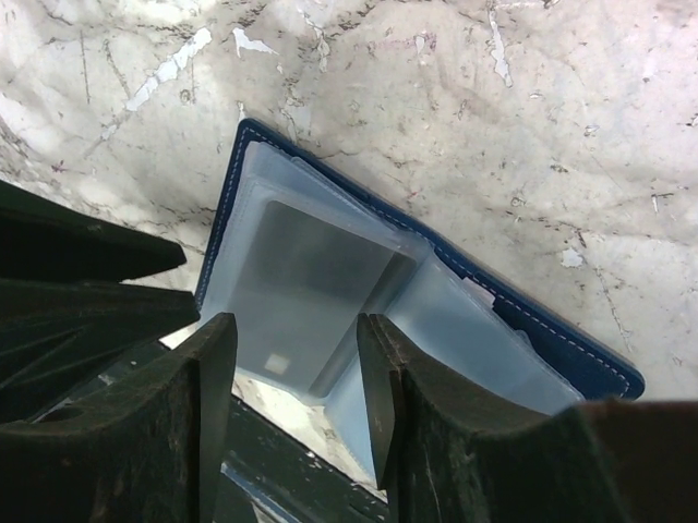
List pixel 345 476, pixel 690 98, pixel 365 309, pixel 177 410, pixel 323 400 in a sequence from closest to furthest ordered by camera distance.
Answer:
pixel 177 410 < pixel 690 98 < pixel 365 309 < pixel 323 400 < pixel 345 476

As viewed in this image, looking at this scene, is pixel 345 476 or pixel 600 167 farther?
pixel 345 476

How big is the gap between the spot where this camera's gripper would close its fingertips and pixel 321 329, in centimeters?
3.4

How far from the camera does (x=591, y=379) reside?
5.99 inches

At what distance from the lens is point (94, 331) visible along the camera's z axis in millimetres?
147

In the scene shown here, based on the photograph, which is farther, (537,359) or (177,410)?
(537,359)

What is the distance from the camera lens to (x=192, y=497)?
0.289 ft

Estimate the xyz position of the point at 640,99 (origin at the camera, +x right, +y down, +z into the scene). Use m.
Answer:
(0.072, -0.040, 0.121)

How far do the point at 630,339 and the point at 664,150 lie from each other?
5.5cm

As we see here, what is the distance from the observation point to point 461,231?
6.17 inches

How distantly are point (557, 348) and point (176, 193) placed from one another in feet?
0.56

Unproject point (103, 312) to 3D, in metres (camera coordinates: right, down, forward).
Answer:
(-0.076, 0.016, 0.140)

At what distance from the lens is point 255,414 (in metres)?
0.25

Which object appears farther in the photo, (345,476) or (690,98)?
(345,476)

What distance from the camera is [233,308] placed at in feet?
0.58

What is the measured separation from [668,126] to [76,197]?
0.886 ft

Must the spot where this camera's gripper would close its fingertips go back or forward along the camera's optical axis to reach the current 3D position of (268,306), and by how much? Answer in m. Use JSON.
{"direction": "forward", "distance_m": 0.028}

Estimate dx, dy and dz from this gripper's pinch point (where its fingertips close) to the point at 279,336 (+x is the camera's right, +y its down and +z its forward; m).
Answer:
(-0.012, 0.010, 0.037)

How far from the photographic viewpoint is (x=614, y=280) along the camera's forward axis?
5.52 inches

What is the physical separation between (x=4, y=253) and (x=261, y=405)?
0.14 meters

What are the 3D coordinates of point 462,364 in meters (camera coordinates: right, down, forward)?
(0.037, 0.034, 0.157)

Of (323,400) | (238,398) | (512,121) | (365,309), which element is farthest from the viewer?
(238,398)

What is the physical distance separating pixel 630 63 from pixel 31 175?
0.30 m

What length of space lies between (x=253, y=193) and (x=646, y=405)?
0.429ft

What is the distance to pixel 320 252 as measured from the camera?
0.16 m

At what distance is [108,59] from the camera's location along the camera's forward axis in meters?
0.20

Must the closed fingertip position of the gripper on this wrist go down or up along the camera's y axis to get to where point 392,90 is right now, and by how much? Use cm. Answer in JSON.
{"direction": "up", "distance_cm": 7.3}
